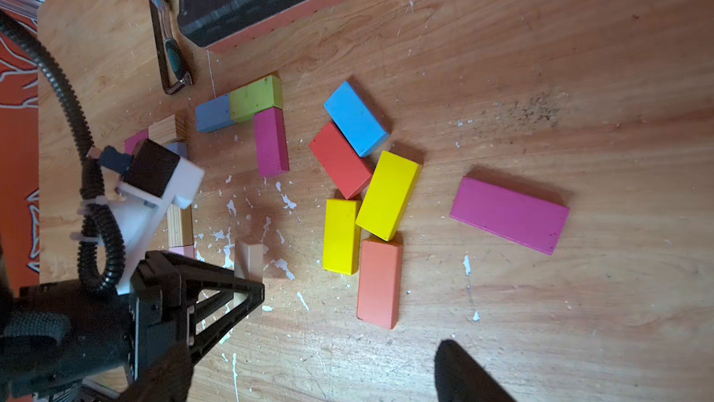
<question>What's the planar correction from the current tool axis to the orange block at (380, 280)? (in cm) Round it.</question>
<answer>5 cm to the right and 8 cm down.</answer>
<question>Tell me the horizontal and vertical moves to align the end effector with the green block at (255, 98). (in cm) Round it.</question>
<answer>6 cm to the left and 2 cm up.</answer>
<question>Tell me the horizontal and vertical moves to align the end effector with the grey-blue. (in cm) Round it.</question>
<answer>12 cm to the left and 0 cm up.</answer>
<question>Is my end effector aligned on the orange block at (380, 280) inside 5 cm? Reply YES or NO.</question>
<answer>NO.</answer>
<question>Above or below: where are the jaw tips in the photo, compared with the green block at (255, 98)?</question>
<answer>Below.</answer>
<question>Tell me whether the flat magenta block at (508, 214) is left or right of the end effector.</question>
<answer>Right.</answer>
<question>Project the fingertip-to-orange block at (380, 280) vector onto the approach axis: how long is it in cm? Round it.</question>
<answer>12 cm.</answer>
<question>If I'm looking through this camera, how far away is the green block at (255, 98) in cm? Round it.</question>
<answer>31 cm.</answer>
